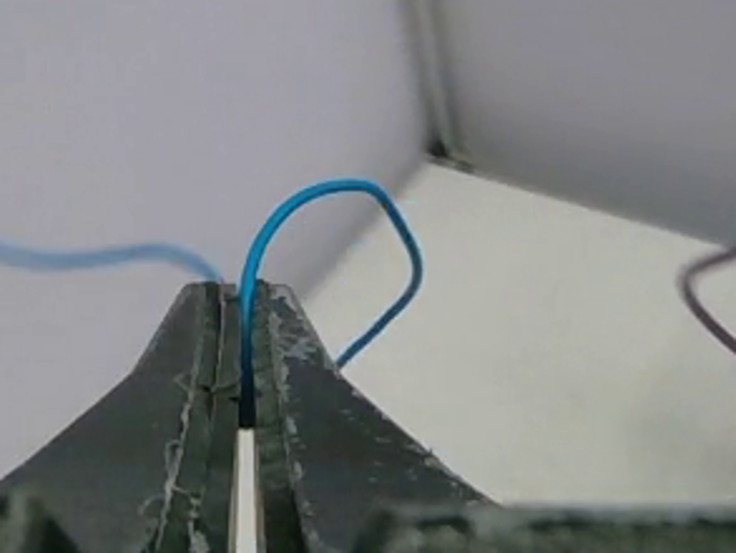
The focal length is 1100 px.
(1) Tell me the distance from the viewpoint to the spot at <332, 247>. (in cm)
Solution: Close to 102.1cm.
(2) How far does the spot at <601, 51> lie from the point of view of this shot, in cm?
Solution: 92.6cm or so.
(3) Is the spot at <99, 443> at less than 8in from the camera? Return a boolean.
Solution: True
